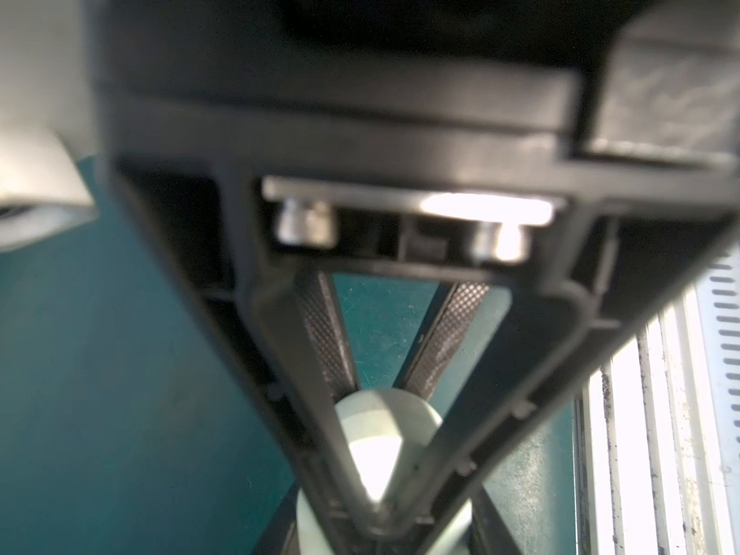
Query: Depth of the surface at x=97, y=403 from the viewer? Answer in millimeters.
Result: about 276 millimeters
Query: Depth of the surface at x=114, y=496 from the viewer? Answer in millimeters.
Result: about 249 millimeters
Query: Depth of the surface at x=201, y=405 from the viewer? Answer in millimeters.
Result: about 266 millimeters
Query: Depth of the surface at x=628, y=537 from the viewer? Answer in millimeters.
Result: about 207 millimeters
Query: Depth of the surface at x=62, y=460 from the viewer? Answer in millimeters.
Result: about 263 millimeters
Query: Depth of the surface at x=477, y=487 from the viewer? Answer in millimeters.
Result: about 62 millimeters
